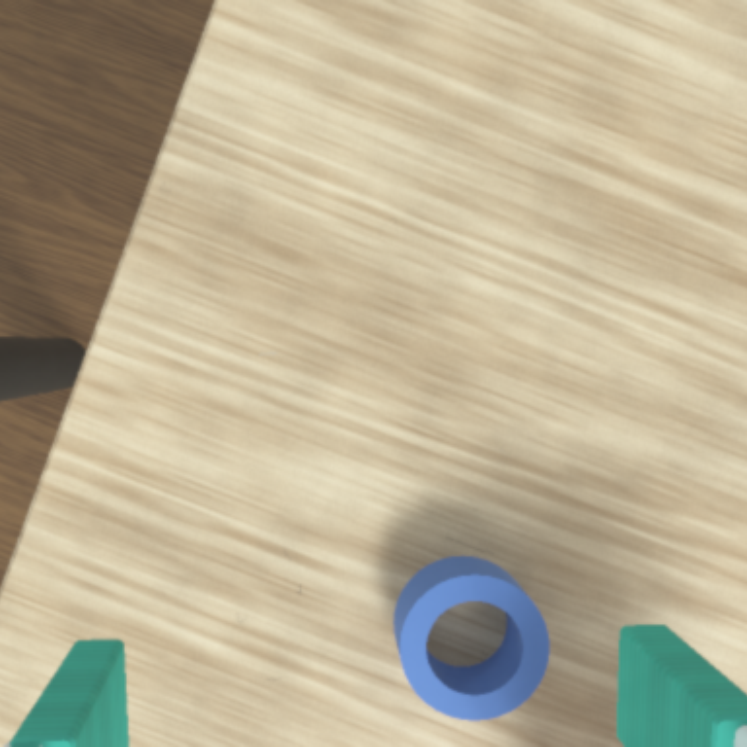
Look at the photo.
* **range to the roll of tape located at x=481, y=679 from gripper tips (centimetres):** 13.2
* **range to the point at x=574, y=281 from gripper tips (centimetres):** 16.5
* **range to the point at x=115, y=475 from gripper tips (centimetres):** 14.7
